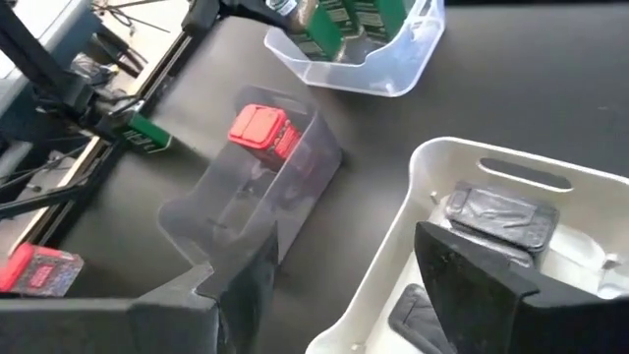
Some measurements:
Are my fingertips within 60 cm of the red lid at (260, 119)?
yes

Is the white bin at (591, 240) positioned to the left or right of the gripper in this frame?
right

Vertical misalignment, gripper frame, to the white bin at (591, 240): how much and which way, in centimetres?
6.7 cm down

